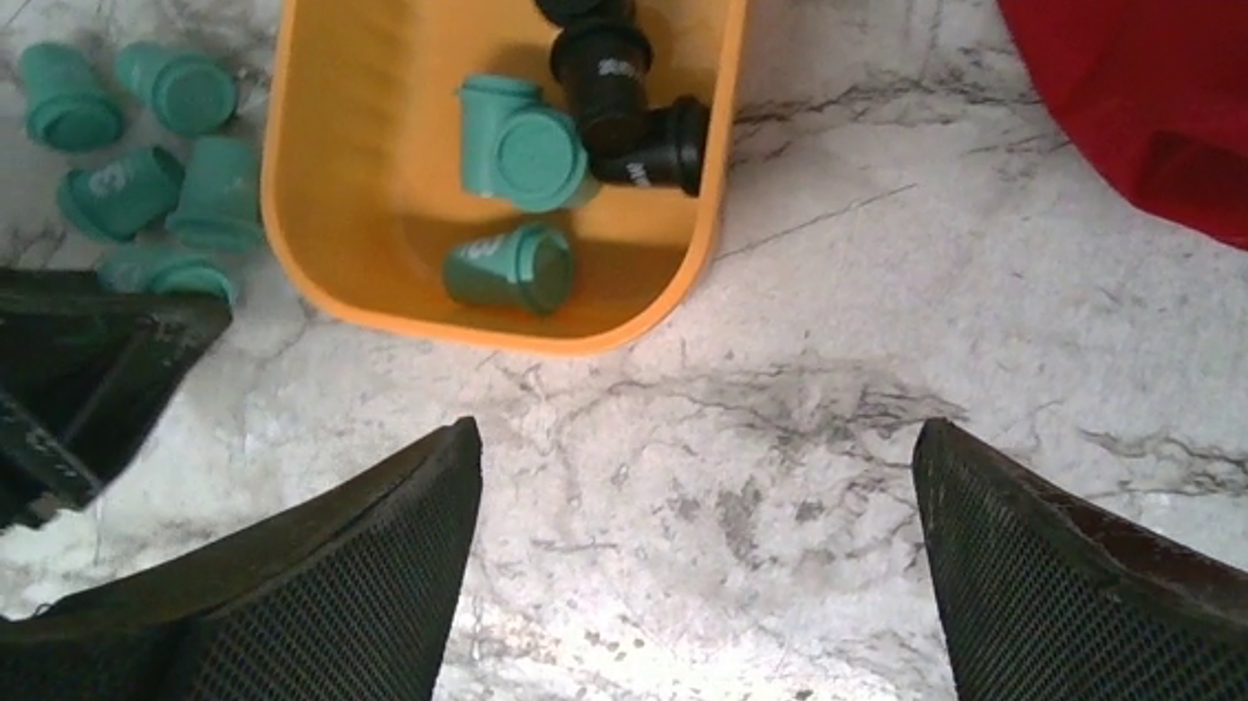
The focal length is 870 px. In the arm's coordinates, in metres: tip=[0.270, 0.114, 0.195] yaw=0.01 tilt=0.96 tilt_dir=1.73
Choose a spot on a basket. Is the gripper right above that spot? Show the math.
Basket: at (353, 76)
Spot straight below the gripper: (801, 422)
Gap right in the image ≈ -0.165 m
Gap up in the image ≈ 0.132 m
Image right, in the arm's axes = (cos(yaw), sin(yaw)) = (cos(0.01), sin(0.01)) = (1.000, 0.010)
Image up, in the arm's axes = (-sin(yaw), cos(yaw)) = (-0.010, 1.000)
Move = gap right × image right + gap up × image up = -0.165 × (1.000, 0.010) + 0.132 × (-0.010, 1.000) = (-0.166, 0.130) m
Goal = tip + move = (0.270, 0.114) + (-0.166, 0.130) = (0.104, 0.244) m
Length of the move = √((-0.166)² + 0.130²) = 0.211 m
Lined up (within 0.02 m)? 0.211 ≥ 0.02, so no
